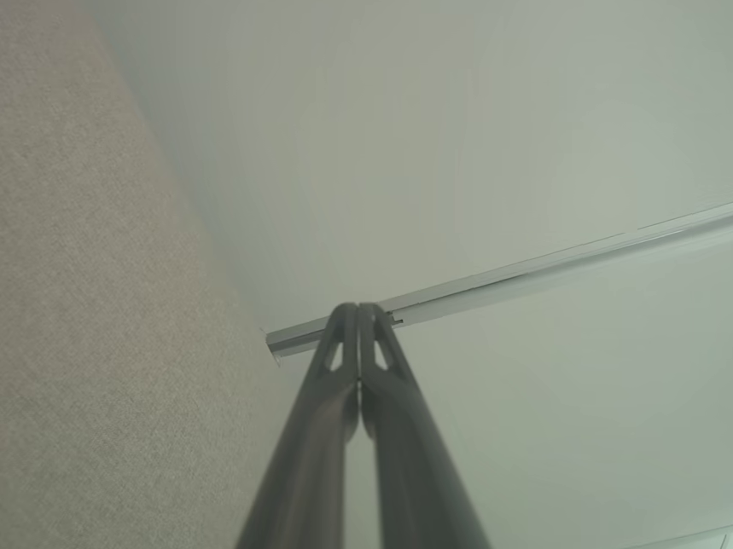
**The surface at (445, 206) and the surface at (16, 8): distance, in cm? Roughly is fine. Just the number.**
58

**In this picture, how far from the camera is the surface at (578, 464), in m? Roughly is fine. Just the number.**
0.99

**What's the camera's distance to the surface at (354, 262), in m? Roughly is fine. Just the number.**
0.74

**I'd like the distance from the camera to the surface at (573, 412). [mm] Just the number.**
915

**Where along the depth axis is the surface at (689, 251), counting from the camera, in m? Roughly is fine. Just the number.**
0.74

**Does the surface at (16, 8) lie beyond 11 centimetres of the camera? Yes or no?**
yes

